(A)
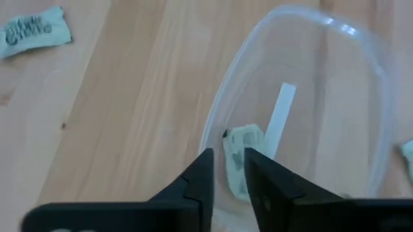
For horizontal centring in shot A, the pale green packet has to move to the right.
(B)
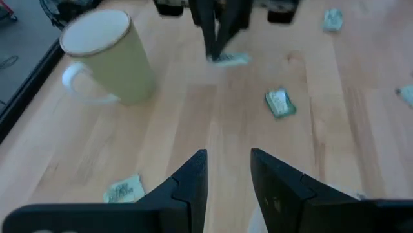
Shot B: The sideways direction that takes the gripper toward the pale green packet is right.
